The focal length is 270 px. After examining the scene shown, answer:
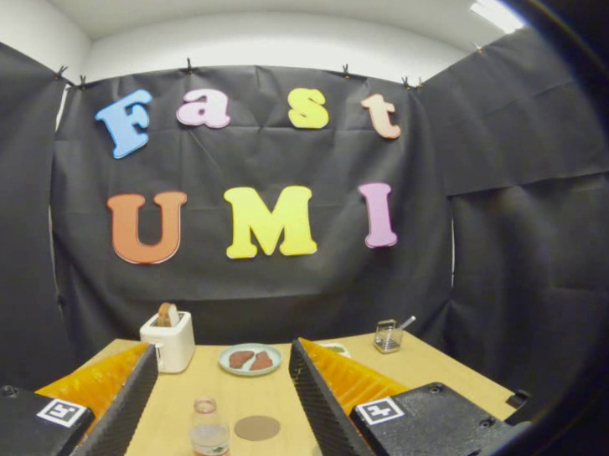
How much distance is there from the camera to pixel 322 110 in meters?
1.189

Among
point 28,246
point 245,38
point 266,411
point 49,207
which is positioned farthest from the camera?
point 245,38

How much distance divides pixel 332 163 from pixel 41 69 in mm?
1479

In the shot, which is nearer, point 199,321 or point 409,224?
point 199,321

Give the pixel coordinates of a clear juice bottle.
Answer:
(211, 434)

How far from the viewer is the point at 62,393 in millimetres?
52

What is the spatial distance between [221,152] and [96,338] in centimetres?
104.1

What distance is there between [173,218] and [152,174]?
237mm

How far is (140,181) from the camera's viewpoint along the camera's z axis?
933 millimetres

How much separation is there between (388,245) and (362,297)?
0.906ft

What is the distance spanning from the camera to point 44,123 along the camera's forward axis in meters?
0.701

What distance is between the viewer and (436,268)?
1233mm

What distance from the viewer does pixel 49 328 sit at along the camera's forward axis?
637 millimetres

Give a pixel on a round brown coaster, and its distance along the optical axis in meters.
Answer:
(258, 427), 0.427 meters

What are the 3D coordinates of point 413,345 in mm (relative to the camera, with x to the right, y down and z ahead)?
(433, 466, 864)

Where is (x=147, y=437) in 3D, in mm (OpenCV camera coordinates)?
(-263, 482, 317)

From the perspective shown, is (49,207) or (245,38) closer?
(49,207)

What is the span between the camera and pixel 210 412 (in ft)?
0.878

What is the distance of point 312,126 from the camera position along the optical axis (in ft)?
3.808

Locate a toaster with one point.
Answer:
(168, 340)
